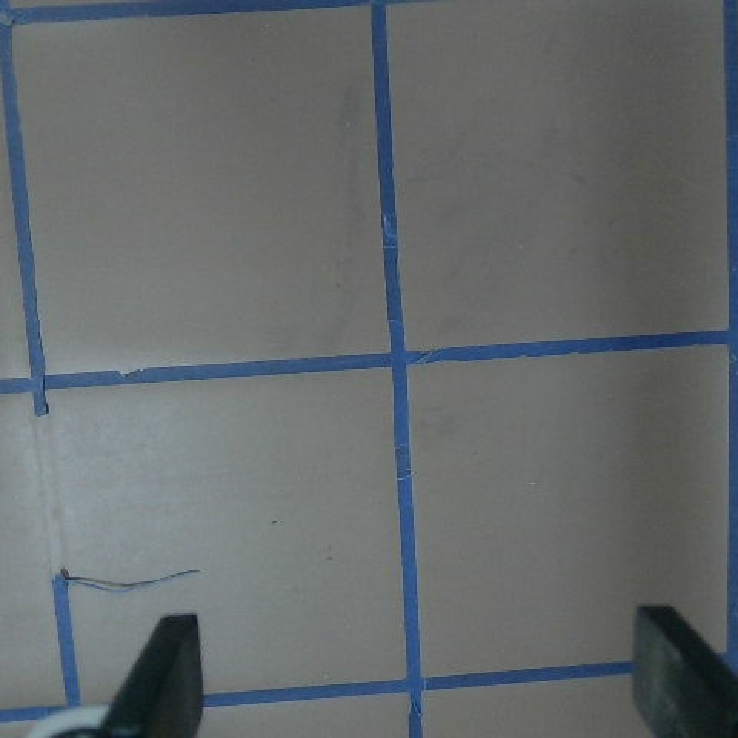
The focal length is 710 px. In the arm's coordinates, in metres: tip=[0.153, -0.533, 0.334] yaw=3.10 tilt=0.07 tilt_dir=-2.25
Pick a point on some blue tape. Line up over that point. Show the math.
Blue tape: at (60, 592)
Where the gripper would land: (360, 431)
Offset right in the picture ≈ -0.215 m
Offset up in the picture ≈ -0.113 m
Picture right, in the arm's axes = (cos(yaw), sin(yaw)) = (cos(3.10), sin(3.10)) = (-0.999, 0.042)
Picture up, in the arm's axes = (-sin(yaw), cos(yaw)) = (-0.042, -0.999)
Move = offset right × picture right + offset up × picture up = -0.215 × (-0.999, 0.042) + (-0.113) × (-0.042, -0.999) = (0.220, 0.104) m
New position = tip + move = (0.153, -0.533) + (0.220, 0.104) = (0.373, -0.429) m
Distance to move = √(0.220² + 0.104²) = 0.243 m
Lined up to begin with (within 0.02 m)? 0.243 ≥ 0.02, so no
